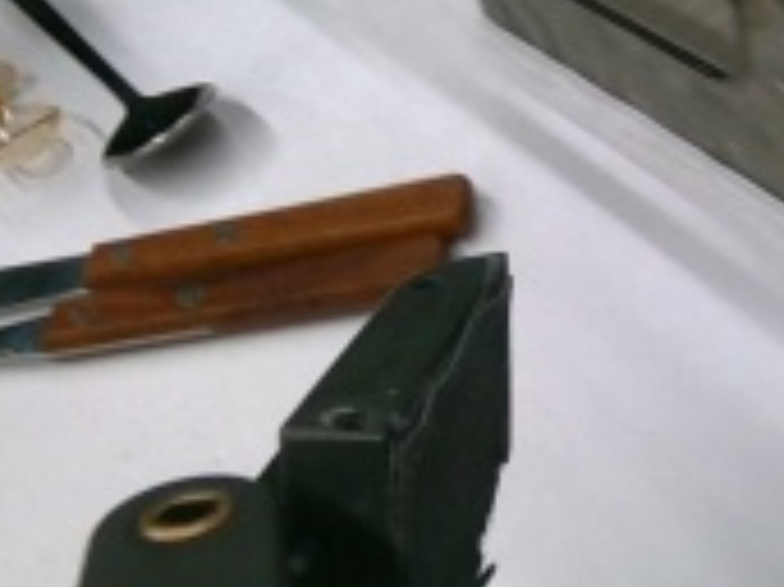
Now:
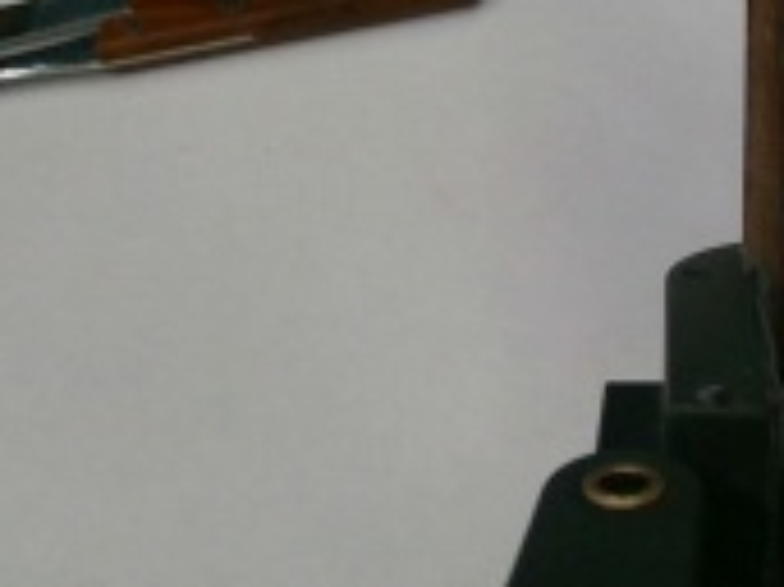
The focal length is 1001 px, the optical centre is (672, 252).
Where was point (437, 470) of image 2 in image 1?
out of view
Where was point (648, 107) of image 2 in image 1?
[626, 433]
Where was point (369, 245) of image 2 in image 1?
out of view
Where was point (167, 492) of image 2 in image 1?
out of view
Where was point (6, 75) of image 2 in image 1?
out of view
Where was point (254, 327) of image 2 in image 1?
out of view
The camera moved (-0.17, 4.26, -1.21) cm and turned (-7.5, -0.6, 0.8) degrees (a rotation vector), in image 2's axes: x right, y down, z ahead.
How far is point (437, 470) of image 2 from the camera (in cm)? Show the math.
Same point in image 1: out of view, so can't triangulate
Depth ≈ 18.4 cm
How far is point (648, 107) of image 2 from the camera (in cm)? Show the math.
Same point in image 1: (626, 433)
Lens distortion: small
With the camera's turn undone = (626, 433) rotated by (7.5, 0.6, -0.8) degrees = (639, 301)
Shift in y = 301 - 107 = 194 px
Pixels from centre = 301 - 252 = 49 px
Depth = (focal length * move down - pixels from centre * move ahead) / shift = (1001 * 4.26 - 49 * (-1.21)) / 194 = (4264.26 - (-59.29)) / 194 = 4323.55 / 194 = 22.3 cm
